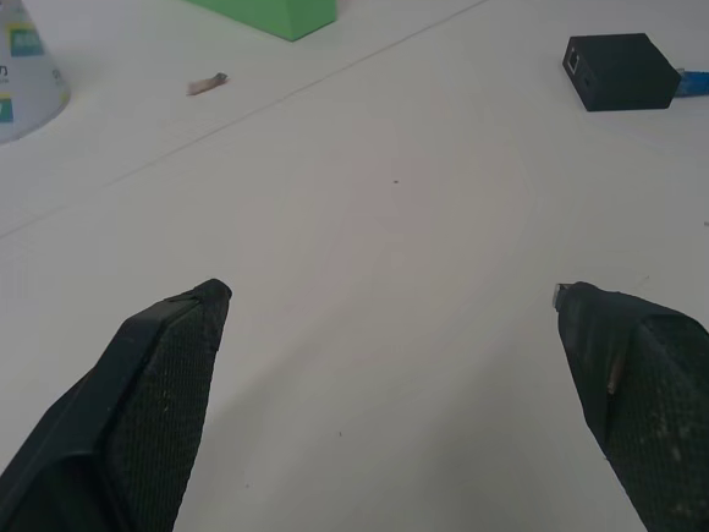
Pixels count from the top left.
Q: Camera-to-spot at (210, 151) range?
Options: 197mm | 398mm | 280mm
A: 280mm
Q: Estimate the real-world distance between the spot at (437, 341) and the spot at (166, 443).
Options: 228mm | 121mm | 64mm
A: 121mm
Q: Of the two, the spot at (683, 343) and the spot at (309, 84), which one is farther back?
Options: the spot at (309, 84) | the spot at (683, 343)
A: the spot at (309, 84)
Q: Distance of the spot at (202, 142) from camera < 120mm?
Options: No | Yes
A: No
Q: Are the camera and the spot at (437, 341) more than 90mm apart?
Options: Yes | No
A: Yes
